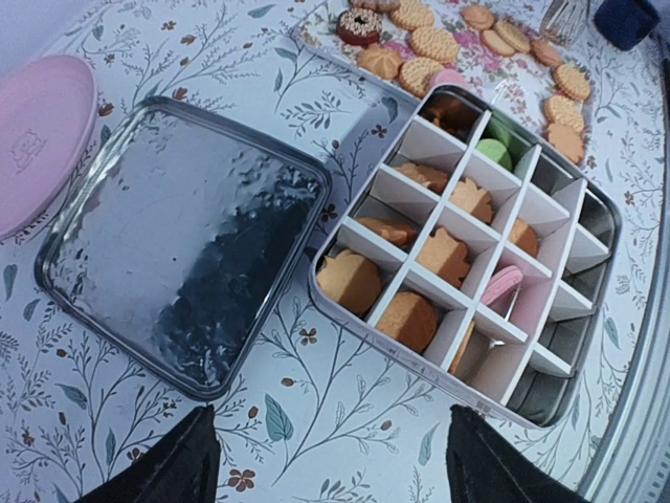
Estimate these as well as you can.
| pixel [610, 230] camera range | 217 millimeters |
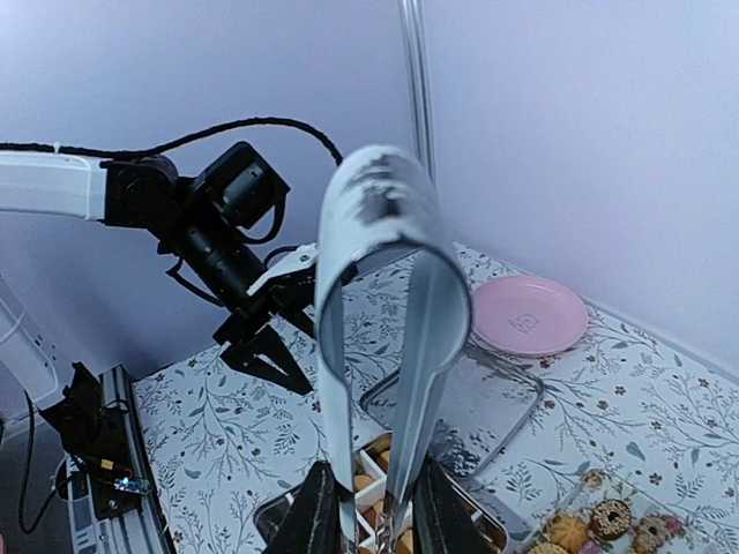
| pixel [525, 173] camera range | 647 millimeters |
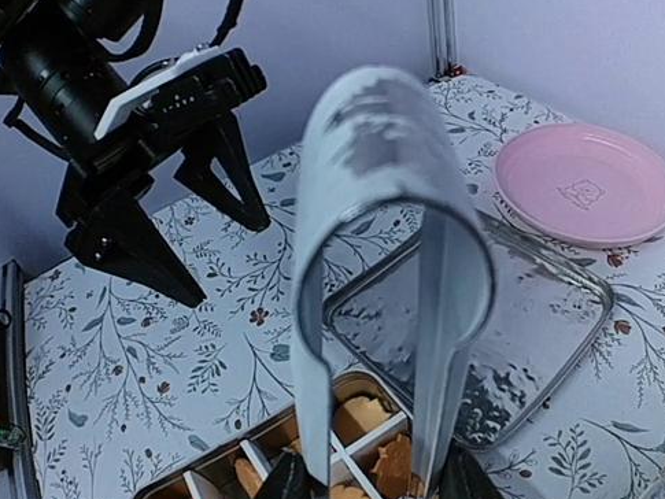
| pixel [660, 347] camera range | 296 millimeters |
